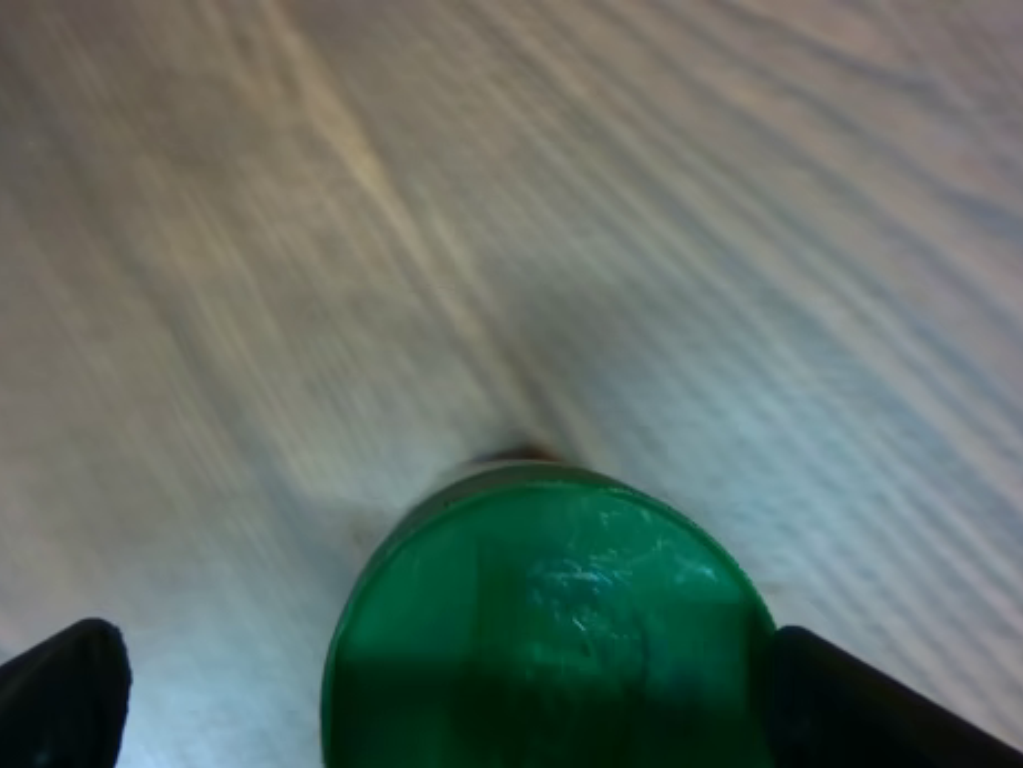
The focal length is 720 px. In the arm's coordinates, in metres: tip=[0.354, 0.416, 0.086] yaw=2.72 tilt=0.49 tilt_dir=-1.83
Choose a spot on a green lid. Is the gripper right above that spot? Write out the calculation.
Green lid: pixel (555, 629)
Going straight down, the gripper lands at: (447, 658)
Offset right in the image ≈ 0.014 m
Offset up in the image ≈ 0.004 m
Image right, in the arm's axes = (cos(yaw), sin(yaw)) = (cos(2.72), sin(2.72)) = (-0.912, 0.409)
Image up, in the arm's axes = (-sin(yaw), cos(yaw)) = (-0.409, -0.912)
Move = offset right × image right + offset up × image up = 0.014 × (-0.912, 0.409) + 0.004 × (-0.409, -0.912) = (-0.014, 0.002) m
Target = tip + move = (0.354, 0.416) + (-0.014, 0.002) = (0.340, 0.418) m
Length of the move = √((-0.014)² + 0.002²) = 0.014 m
Lined up (within 0.02 m)? 0.014 < 0.02, so yes
